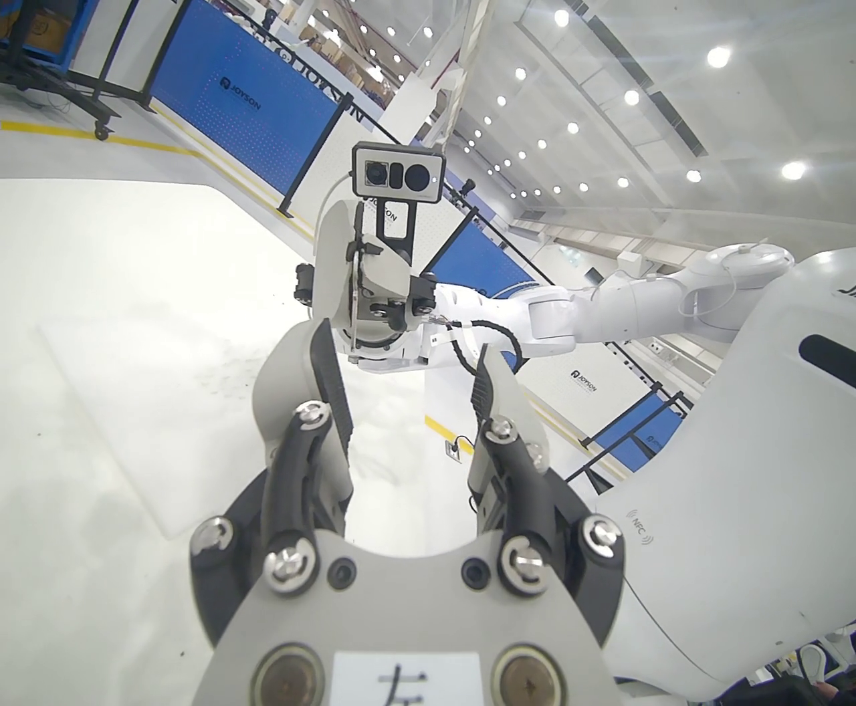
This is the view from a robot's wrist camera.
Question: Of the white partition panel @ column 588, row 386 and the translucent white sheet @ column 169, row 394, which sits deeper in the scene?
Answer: The white partition panel is more distant.

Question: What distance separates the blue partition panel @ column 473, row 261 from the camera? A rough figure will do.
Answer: The blue partition panel @ column 473, row 261 sits about 325 centimeters away.

